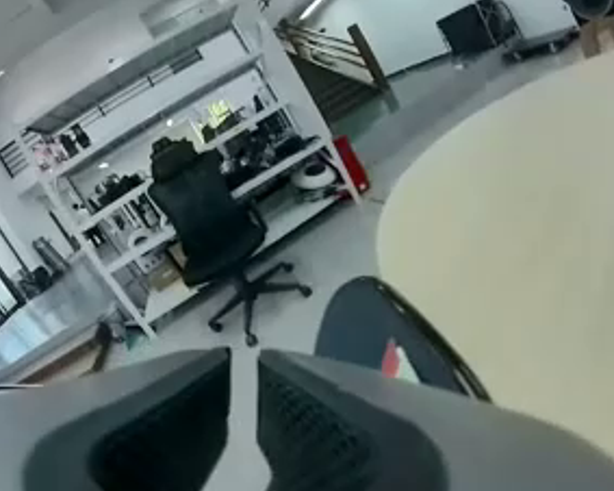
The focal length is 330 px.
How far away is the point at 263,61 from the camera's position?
98.54 inches

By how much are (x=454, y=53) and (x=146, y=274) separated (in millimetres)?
5028

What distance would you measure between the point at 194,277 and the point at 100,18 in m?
7.668

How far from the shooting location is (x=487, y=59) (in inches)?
140.54

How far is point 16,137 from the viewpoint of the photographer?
1.579 meters

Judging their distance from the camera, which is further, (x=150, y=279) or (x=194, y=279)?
(x=150, y=279)

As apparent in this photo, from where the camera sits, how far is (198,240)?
6.509 ft

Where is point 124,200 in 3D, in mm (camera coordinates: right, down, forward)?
(-1226, -277, 1982)

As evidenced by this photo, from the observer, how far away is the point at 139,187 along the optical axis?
1983 mm

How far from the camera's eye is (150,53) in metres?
1.875

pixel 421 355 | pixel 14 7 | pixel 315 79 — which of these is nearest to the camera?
pixel 421 355

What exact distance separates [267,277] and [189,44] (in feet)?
6.386

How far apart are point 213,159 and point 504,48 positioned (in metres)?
4.106

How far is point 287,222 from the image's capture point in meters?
2.569

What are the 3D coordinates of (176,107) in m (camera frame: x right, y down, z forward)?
(-0.991, -1.055, 2.238)

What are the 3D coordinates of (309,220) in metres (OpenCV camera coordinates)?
(0.022, -0.208, 2.787)

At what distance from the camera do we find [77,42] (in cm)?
538.1

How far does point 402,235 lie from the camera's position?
1.701 ft

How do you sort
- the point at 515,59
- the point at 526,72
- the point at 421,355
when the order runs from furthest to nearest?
the point at 515,59 → the point at 526,72 → the point at 421,355

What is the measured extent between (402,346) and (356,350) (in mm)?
98

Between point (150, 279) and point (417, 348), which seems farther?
point (150, 279)

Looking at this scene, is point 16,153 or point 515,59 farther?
point 16,153

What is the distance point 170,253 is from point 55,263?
613.3 centimetres
